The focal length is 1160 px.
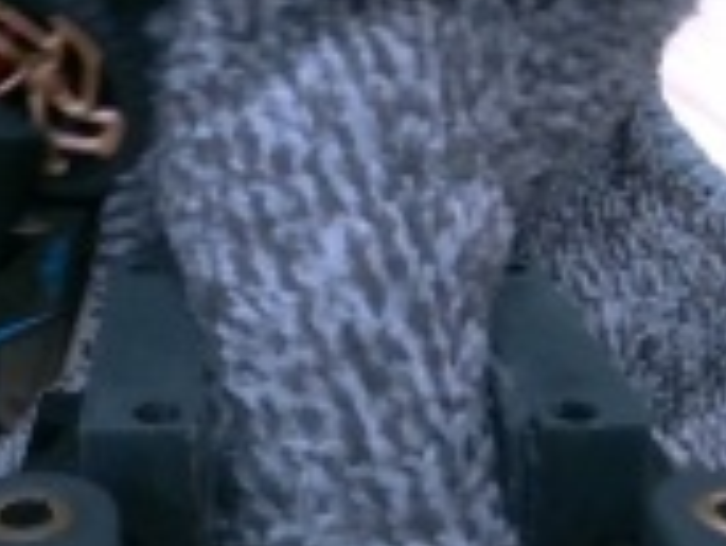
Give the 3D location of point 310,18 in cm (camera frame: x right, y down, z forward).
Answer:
(-0.4, -1.9, 8.4)

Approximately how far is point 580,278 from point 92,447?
0.186 ft

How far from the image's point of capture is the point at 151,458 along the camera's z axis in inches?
2.84

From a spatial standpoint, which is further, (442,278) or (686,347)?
(686,347)

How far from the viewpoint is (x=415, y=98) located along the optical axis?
8.4cm

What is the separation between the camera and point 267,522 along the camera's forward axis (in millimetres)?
76

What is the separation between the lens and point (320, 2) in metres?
0.084

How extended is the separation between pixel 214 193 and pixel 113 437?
0.020 m

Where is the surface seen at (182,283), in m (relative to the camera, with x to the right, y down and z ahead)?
(-0.015, 0.001, 0.091)

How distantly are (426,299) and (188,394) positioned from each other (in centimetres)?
1.8

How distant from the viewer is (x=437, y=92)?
0.085 metres

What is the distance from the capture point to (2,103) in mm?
101

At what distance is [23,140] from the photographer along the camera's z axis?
10.0 cm

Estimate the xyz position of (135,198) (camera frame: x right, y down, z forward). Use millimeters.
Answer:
(-20, -7, 100)

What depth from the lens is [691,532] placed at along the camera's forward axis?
7.2 cm

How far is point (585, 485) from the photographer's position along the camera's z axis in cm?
7.7

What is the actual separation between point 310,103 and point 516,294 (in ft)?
0.074

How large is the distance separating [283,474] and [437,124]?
27 millimetres

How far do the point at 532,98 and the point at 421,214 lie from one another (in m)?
0.015

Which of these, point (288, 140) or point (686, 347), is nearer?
point (288, 140)
